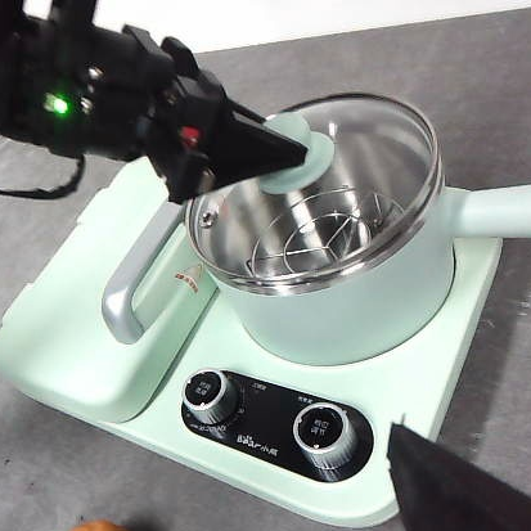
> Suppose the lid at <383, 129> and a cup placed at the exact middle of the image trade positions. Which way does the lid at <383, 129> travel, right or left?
left
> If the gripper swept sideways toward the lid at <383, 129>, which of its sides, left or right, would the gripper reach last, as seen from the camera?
right
